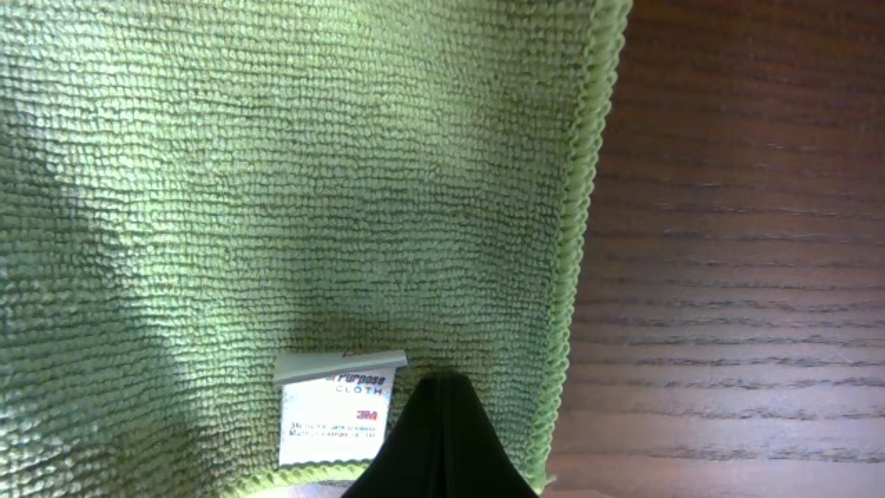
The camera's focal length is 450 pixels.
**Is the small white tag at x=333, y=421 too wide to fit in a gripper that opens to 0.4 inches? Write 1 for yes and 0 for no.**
1

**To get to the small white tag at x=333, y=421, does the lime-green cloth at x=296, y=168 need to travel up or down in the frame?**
down

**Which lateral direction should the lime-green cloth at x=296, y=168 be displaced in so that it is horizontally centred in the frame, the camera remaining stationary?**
right

